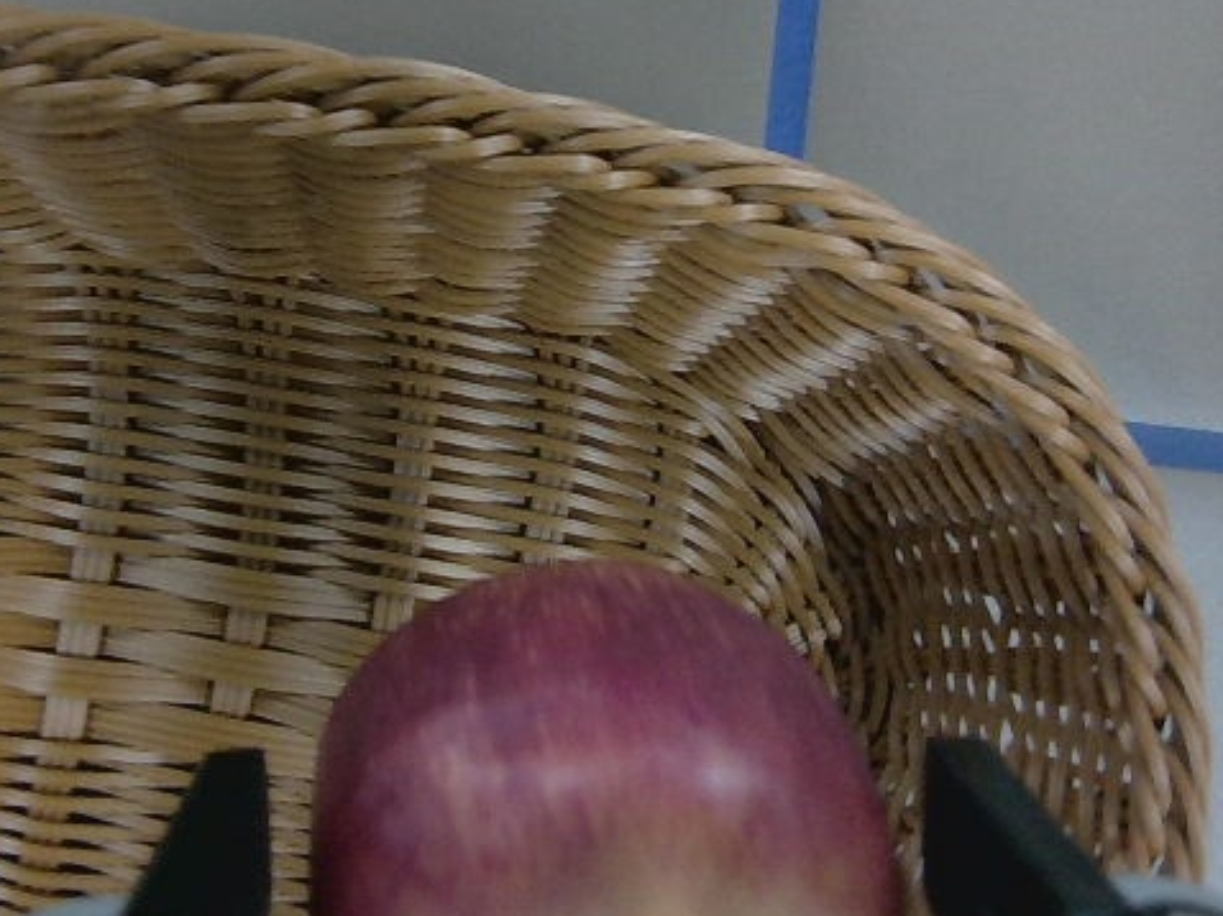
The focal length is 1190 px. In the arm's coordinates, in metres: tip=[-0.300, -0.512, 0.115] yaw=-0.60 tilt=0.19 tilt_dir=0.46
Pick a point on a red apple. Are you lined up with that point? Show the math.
Red apple: pixel (599, 766)
Going straight down, the gripper lands at: (589, 781)
Error right in the image ≈ -0.002 m
Error up in the image ≈ 0.008 m
Image right, in the arm's axes = (cos(yaw), sin(yaw)) = (cos(-0.60), sin(-0.60)) = (0.825, -0.565)
Image up, in the arm's axes = (-sin(yaw), cos(yaw)) = (0.565, 0.825)
Move = error right · image right + error up · image up = -0.002 · (0.825, -0.565) + 0.008 · (0.565, 0.825) = (0.003, 0.008) m
Goal = tip + move = (-0.300, -0.512) + (0.003, 0.008) = (-0.297, -0.504) m
Distance to move = √(0.003² + 0.008²) = 0.009 m
Lined up (within 0.02 m)? 0.009 < 0.02, so yes
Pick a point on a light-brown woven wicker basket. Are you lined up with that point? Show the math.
Light-brown woven wicker basket: pixel (443, 226)
Going straight down, the gripper lands at: (589, 781)
Error right in the image ≈ -0.015 m
Error up in the image ≈ 0.086 m
Image right, in the arm's axes = (cos(yaw), sin(yaw)) = (cos(-0.60), sin(-0.60)) = (0.825, -0.565)
Image up, in the arm's axes = (-sin(yaw), cos(yaw)) = (0.565, 0.825)
Move = error right · image right + error up · image up = -0.015 · (0.825, -0.565) + 0.086 · (0.565, 0.825) = (0.036, 0.079) m
Goal = tip + move = (-0.300, -0.512) + (0.036, 0.079) = (-0.264, -0.433) m
Distance to move = √(0.036² + 0.079²) = 0.087 m
Lined up (within 0.02 m)? 0.087 ≥ 0.02, so no
